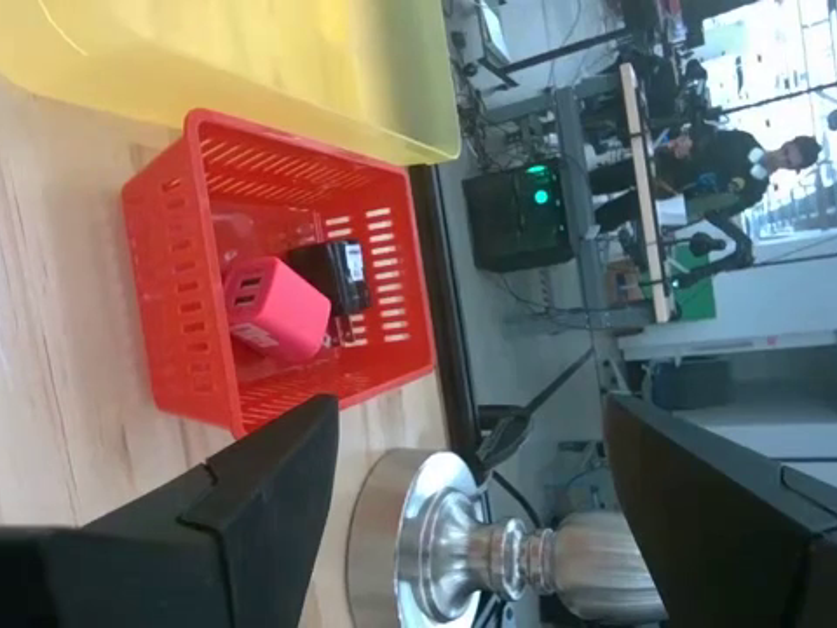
The sideways direction that takes the gripper toward the black cube near <335, 276> is left.
As seen in the photo, from the gripper the red basket near <271, 299> is off to the left.
